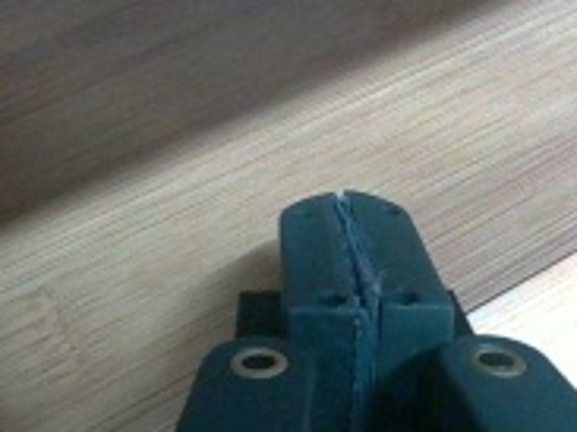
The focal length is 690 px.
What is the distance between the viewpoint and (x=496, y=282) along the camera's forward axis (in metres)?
0.115

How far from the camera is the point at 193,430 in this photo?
62mm

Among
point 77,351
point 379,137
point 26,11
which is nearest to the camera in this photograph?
point 77,351

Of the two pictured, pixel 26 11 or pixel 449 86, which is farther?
pixel 26 11

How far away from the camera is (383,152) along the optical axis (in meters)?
0.132

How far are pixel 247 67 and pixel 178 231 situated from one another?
0.042 metres

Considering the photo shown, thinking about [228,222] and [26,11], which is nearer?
[228,222]

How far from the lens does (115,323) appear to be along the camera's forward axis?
0.115 m

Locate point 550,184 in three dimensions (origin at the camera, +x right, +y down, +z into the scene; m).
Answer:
(0.048, -0.006, 0.126)

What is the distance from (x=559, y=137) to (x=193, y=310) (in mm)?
76

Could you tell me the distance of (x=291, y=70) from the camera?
14.6cm

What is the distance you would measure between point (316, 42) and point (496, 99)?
40 mm

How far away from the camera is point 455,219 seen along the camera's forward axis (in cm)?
12.3

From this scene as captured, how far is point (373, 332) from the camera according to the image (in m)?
0.076

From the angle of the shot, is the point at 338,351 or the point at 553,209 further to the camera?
the point at 553,209

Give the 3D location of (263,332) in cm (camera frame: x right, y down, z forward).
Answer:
(-0.3, 1.4, 8.3)

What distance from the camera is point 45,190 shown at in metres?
0.132

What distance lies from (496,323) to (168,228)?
0.060m

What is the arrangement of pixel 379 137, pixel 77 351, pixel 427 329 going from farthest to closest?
1. pixel 379 137
2. pixel 77 351
3. pixel 427 329

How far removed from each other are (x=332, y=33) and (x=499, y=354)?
0.096 m

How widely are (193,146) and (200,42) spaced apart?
29mm

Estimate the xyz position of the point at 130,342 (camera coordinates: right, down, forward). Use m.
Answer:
(-0.026, 0.021, 0.113)

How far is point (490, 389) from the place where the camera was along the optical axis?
0.067 metres
